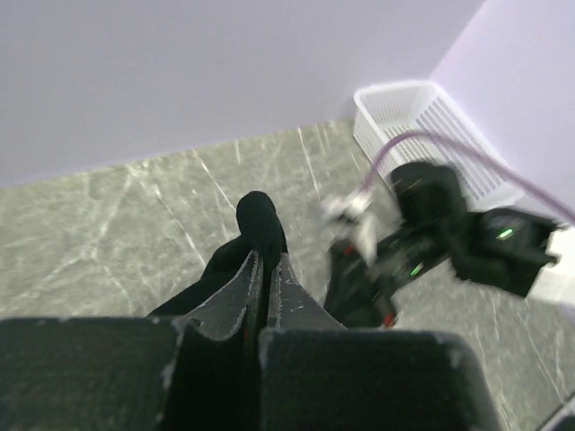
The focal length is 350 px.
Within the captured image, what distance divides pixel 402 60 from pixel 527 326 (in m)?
0.602

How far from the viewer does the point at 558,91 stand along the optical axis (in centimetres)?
65.1

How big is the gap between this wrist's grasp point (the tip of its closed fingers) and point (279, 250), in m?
0.010

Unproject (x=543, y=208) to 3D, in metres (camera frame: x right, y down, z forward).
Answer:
(0.538, -0.019, 0.728)

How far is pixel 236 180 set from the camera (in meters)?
0.667

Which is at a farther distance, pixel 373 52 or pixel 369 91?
pixel 369 91

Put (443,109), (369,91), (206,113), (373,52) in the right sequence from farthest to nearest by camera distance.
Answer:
(443,109), (369,91), (373,52), (206,113)

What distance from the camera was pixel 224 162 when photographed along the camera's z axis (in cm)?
68.1

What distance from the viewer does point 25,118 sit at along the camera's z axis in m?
0.473

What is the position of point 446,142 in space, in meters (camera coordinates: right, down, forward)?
(0.386, -0.181, 0.841)

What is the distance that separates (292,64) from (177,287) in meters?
0.425

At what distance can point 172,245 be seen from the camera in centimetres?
57.2

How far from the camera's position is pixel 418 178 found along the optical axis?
13.75 inches

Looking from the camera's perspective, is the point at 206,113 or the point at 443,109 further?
the point at 443,109

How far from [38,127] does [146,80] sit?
0.166m

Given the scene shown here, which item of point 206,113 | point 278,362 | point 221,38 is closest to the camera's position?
point 278,362

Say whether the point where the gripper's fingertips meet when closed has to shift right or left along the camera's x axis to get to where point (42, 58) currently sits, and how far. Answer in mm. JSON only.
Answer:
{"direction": "left", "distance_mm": 288}

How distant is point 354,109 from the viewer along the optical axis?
0.827 metres

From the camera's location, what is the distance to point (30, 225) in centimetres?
52.7

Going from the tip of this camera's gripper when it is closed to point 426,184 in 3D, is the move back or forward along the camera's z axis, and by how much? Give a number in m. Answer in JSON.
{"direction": "forward", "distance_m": 0.196}

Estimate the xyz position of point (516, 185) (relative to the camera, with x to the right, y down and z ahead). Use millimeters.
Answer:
(495, -70, 750)

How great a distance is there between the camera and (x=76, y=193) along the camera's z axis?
0.571m

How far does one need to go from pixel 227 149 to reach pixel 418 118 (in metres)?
0.501

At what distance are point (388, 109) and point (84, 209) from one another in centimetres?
67.1

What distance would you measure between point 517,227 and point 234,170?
1.578ft

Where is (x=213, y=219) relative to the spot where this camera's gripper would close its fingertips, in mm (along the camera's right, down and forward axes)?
(-121, -15, 465)
